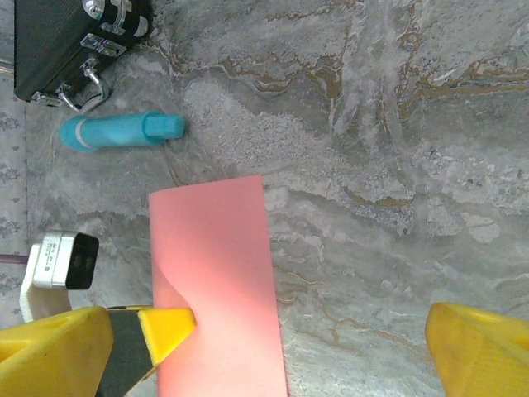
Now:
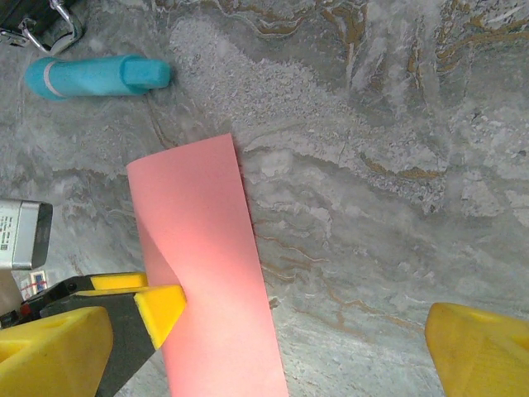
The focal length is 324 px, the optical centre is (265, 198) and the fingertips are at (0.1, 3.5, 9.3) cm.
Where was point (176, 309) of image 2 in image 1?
[182, 331]
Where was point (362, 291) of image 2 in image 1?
[352, 308]
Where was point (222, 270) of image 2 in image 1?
[230, 296]
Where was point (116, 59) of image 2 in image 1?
[139, 115]
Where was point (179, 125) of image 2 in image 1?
[192, 169]
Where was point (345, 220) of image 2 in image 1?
[334, 245]
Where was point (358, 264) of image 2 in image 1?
[347, 284]
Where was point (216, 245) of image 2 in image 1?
[225, 273]
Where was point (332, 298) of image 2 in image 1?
[327, 317]
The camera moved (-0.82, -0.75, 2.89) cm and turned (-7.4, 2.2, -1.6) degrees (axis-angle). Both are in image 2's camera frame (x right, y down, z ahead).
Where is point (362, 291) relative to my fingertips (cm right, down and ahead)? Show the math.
Same point in image 1: (352, 308)
Lens distortion: small
Without the rotation = (352, 308) rotated by (7.4, -2.2, 1.6) degrees = (334, 264)
Parallax in x = 334 - 362 = -28 px
Pixels from centre = 334 - 265 = 69 px
Depth = (focal length * move right - pixels from centre * move ahead) / parallax = (324 * (-0.82) - 69 * 2.89) / (-28) = (-265.68 - 199.41) / (-28) = -465.09 / (-28) = 16.6 cm
Right of the camera = (x - centre x) * depth / focal length = (362 - 265) * 16.6 / 324 = 5.0 cm
Down from the camera = (y - centre y) * depth / focal length = (291 - 198) * 16.6 / 324 = 4.8 cm
From the fingertips = (right, down, depth) - fingertips = (5.0, 4.8, 16.6) - (0.1, 3.5, 9.3) = (4.9, 1.3, 7.3) cm
Between the fingers? no
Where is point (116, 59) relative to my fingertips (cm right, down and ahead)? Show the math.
Same point in image 1: (139, 115)
Lens distortion: small
Without the rotation = (139, 115) rotated by (7.4, -2.2, 1.6) degrees = (122, 63)
Parallax in x = 122 - 116 = 6 px, too small to triangulate
Estimated depth ≈ 25.8 cm
Right of the camera ≈ -12.0 cm
Down from the camera ≈ -11.2 cm
From the fingertips = (right, down, depth) - fingertips = (-12.0, -11.2, 25.8) - (0.1, 3.5, 9.3) = (-12.1, -14.7, 16.5) cm
Between the fingers? no
